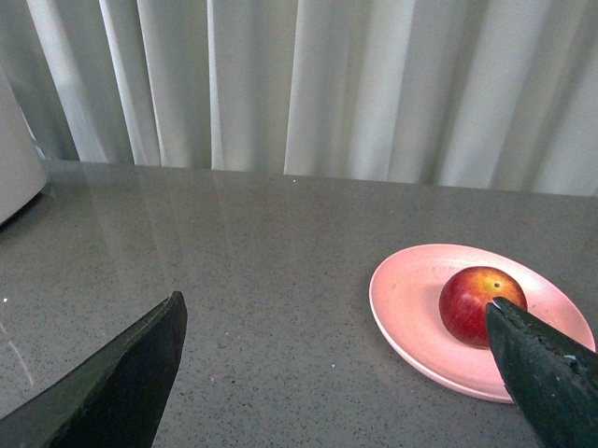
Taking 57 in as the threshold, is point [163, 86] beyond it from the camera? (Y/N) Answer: N
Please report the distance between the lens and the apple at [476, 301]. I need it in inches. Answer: 14.0
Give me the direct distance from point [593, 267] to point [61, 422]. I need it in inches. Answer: 24.9
